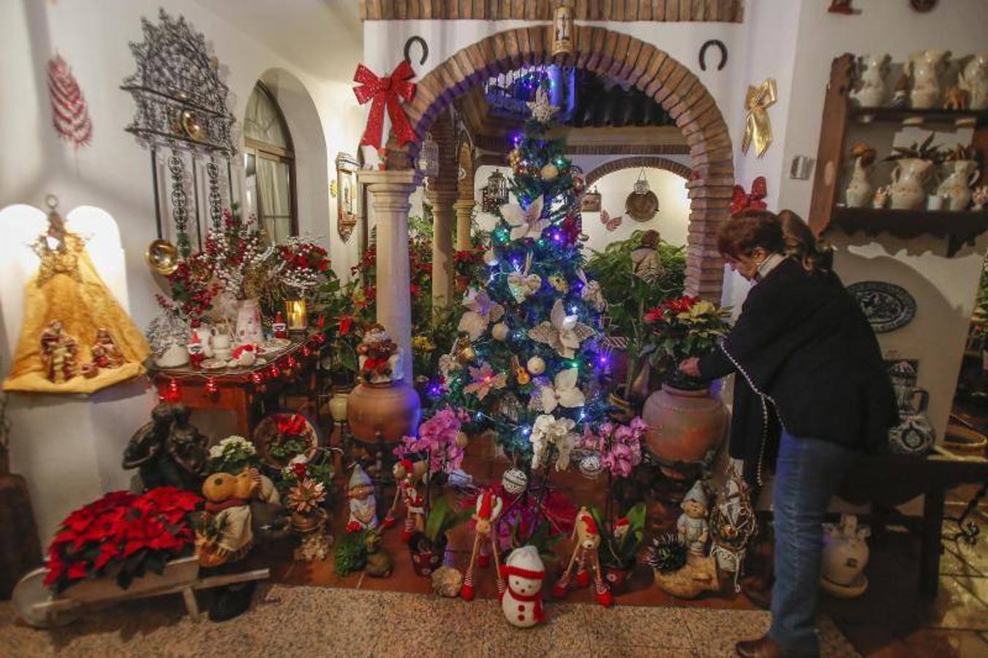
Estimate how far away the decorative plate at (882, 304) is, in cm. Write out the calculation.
Edges: (856, 301), (916, 301)
True span: about 32.5 cm
Apparent span = 916 - 856 = 60 px
Focal length: about 510 px
Distance from the camera = focal length * true span / apparent span = 510 * 32.5 / 60 = 276.2 cm
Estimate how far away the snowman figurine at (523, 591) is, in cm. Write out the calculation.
Edges: (524, 545), (523, 628)
True span: about 35.7 cm
Apparent span = sqrt((524 - 523)^2 + (628 - 545)^2) = 83 px
Distance from the camera = focal length * true span / apparent span = 510 * 35.7 / 83 = 219.4 cm
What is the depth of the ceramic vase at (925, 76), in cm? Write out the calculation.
Edges: (931, 49), (918, 109)
True span: about 28.6 cm
Apparent span = sqrt((931 - 918)^2 + (109 - 49)^2) = 61 px
Distance from the camera = focal length * true span / apparent span = 510 * 28.6 / 61 = 239.1 cm
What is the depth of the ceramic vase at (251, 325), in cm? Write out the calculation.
Edges: (248, 298), (254, 345)
True span: about 30.6 cm
Apparent span = sqrt((254 - 248)^2 + (345 - 298)^2) = 47 px
Distance from the camera = focal length * true span / apparent span = 510 * 30.6 / 47 = 332.0 cm
